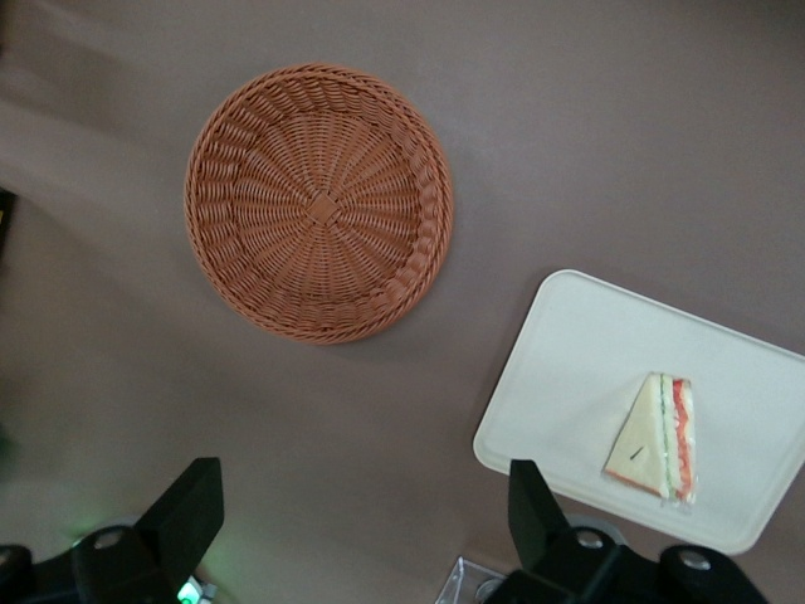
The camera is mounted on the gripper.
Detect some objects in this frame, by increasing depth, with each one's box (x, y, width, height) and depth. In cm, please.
round wicker basket: [185, 64, 268, 280]; 55.2 cm
white tray: [474, 271, 331, 284]; 58.5 cm

